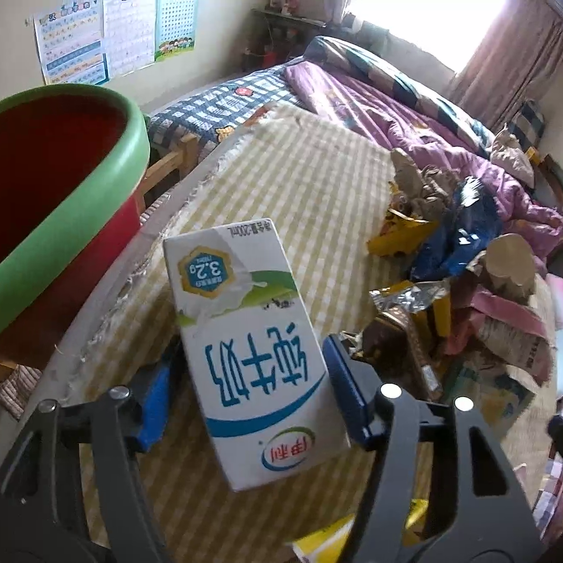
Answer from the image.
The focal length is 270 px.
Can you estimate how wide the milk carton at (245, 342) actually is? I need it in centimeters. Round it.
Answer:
5 cm
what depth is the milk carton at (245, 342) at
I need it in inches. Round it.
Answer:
4 in
